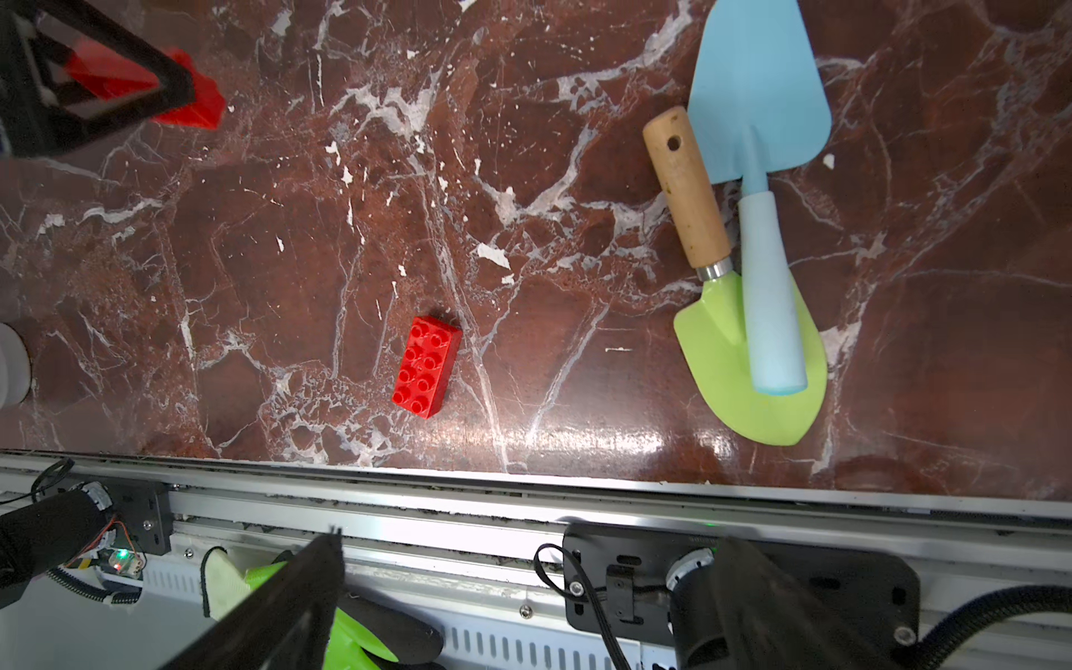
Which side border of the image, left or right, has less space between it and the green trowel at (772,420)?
right
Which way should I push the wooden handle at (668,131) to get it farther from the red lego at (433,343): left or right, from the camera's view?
right
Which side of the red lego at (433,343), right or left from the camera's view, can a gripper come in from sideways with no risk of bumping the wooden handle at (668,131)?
left
